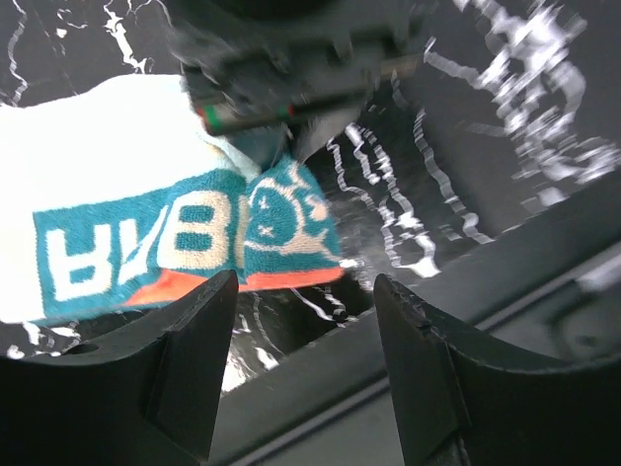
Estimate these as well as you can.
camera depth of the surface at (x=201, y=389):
10.5 cm.
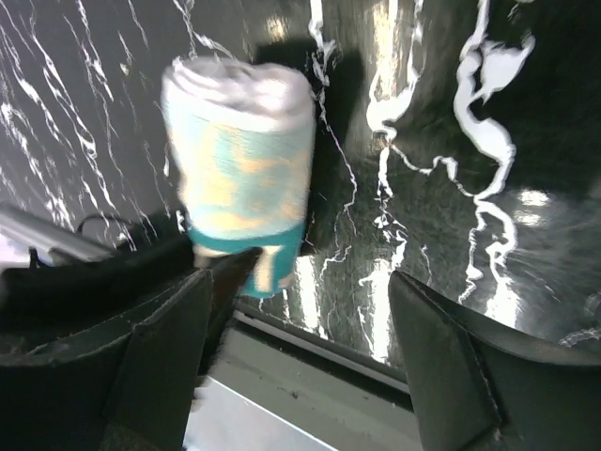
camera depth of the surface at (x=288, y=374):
34.8 cm.
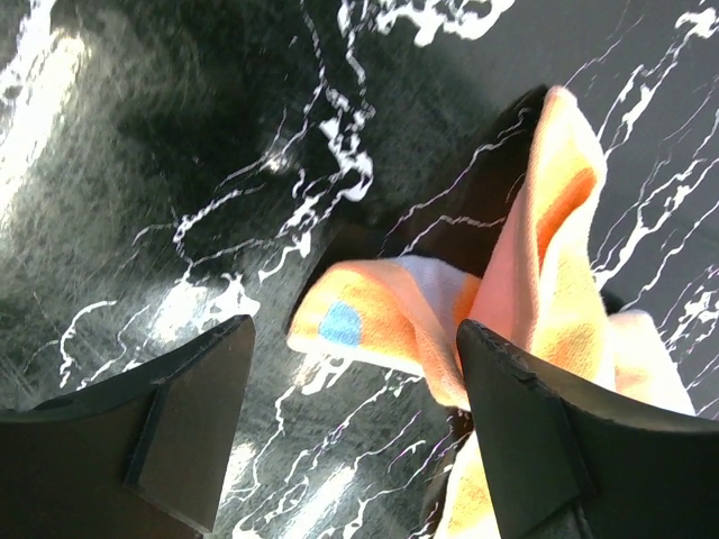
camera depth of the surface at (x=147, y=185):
13.7 cm.
